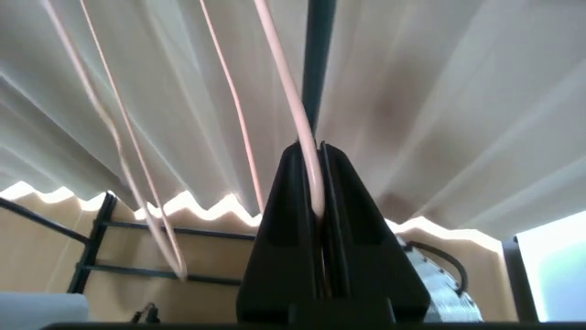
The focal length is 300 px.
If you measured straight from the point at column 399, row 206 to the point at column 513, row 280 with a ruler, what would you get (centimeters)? 47
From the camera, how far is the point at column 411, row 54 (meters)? 0.50
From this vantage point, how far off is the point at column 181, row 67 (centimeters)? 49
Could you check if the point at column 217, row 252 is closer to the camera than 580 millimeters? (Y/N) N
